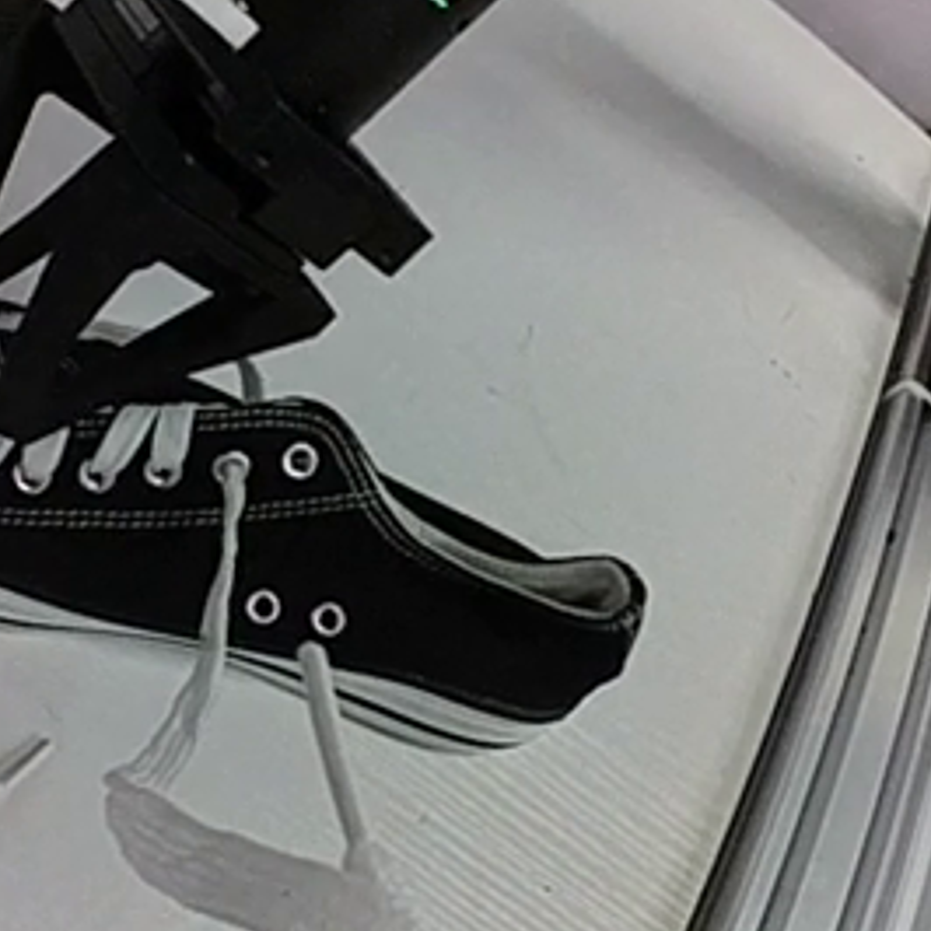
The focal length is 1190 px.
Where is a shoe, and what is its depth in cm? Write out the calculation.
Position in the image: (467, 645)
Opposite edges: (140, 635), (216, 395)
Apparent size = sqrt((216 - 140)^2 + (635 - 395)^2) = 252 px
True size ≈ 6.4 cm
Distance = focal length * true size / apparent size = 1190 * 6.4 / 252 = 30.2 cm
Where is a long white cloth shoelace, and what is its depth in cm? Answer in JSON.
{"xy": [341, 918], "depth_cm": 8.8}
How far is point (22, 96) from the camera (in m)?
0.256
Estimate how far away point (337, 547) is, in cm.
31.1
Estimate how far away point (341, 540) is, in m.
0.312
